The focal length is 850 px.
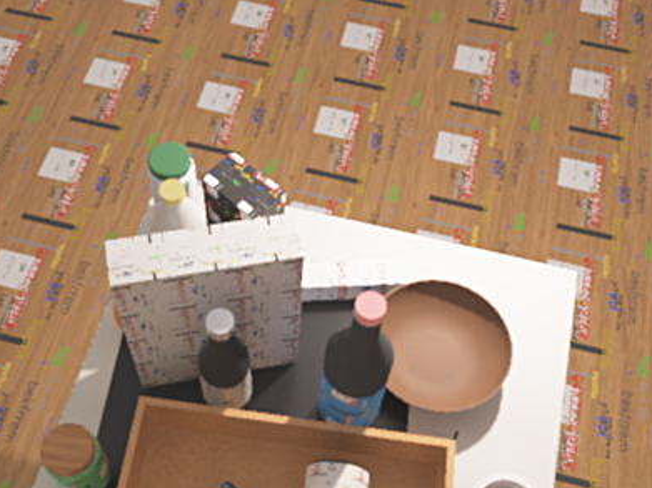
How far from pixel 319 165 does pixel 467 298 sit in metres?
1.214

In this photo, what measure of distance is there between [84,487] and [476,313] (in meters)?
0.551

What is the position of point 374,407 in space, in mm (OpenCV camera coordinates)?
(57, 191, 993)

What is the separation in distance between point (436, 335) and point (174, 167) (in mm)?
414

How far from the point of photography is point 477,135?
240.5 centimetres

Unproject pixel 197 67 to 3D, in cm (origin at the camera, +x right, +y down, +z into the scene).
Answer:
(-37.0, -50.7, 247.9)

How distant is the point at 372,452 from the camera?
1.050 meters

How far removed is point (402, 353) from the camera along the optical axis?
1138mm

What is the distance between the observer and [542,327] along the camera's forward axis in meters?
1.179

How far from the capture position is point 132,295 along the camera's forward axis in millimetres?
890

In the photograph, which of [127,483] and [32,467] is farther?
[32,467]

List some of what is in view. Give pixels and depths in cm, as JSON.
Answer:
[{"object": "bowl", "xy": [446, 345], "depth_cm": 114.9}, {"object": "bottle", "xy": [356, 367], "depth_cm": 90.0}]

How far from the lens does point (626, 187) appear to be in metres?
2.340

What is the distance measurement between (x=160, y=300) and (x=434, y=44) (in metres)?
1.857

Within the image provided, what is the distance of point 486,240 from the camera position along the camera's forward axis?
2.223 meters

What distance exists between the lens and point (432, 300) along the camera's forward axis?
3.828 feet
